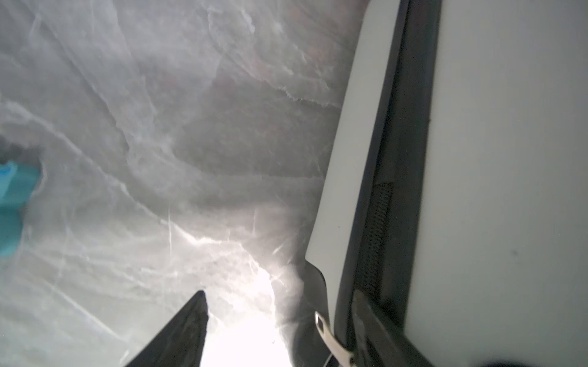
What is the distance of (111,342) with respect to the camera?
0.468 feet

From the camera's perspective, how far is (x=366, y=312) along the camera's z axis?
0.251 feet

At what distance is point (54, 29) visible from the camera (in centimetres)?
15.6

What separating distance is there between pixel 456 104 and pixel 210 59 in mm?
194

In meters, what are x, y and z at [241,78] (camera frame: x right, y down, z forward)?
(-0.042, -0.097, 0.199)

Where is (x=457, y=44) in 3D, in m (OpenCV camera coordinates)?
(0.073, -0.056, 0.087)

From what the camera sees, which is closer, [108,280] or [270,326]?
[108,280]

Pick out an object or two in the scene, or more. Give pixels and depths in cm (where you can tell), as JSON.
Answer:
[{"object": "bare worktop", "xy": [143, 159], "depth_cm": 16.3}, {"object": "black zipper band", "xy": [404, 159]}]

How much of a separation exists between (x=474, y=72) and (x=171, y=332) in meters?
0.14

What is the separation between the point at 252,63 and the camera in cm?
20.4

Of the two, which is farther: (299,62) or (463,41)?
(299,62)

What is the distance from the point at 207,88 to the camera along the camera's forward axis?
18.7cm

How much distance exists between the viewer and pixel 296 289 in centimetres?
19.0

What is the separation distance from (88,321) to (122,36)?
0.20m

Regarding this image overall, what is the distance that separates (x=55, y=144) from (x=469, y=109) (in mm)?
245

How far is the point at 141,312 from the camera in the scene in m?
0.15

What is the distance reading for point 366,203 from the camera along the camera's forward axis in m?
0.10

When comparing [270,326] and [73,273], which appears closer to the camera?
[73,273]
